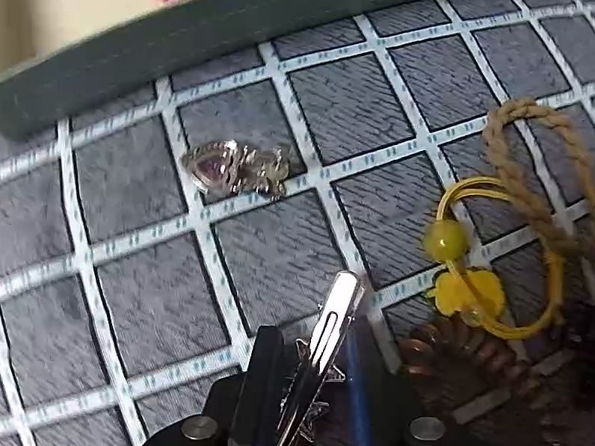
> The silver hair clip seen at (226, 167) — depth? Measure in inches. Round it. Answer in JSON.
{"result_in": 6}
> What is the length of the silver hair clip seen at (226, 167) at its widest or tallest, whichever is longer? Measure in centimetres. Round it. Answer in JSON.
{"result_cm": 3}
